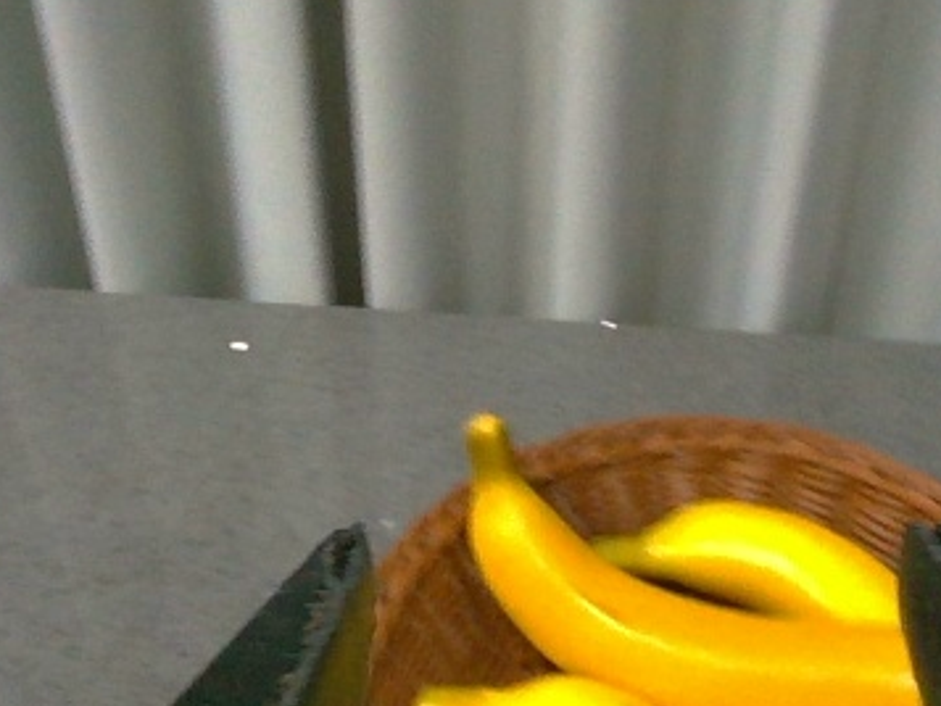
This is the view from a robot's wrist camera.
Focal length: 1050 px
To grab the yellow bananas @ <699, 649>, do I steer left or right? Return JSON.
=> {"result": "right"}
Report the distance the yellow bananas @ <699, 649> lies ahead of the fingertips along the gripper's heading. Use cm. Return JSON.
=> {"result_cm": 16.8}
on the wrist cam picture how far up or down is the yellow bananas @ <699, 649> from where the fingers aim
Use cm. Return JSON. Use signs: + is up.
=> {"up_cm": -19.8}
